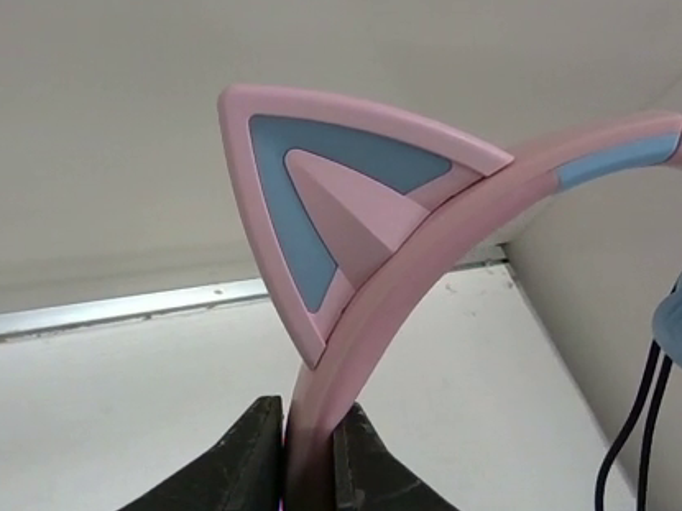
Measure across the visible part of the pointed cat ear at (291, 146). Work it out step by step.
Physical size ≈ 4.0 cm
Endpoints: (231, 88), (397, 249)
Apparent size = √((397 − 231)² + (249 − 88)²) = 231 px
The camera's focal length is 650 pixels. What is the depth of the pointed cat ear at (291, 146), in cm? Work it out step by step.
Distance from the camera = focal length × physical size ÷ apparent size = 650 × 4.0 ÷ 231 = 11.3 cm
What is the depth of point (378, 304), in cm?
11.8
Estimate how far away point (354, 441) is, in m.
0.112
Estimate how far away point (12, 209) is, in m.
0.466
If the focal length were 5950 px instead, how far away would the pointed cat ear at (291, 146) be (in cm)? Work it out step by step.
Distance from the camera = focal length × physical size ÷ apparent size = 5950 × 4.0 ÷ 231 = 103.0 cm
